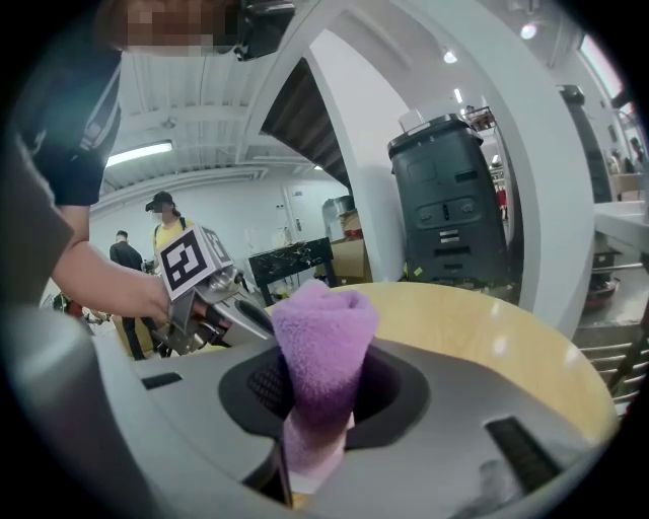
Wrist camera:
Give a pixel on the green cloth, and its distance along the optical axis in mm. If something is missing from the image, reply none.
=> none
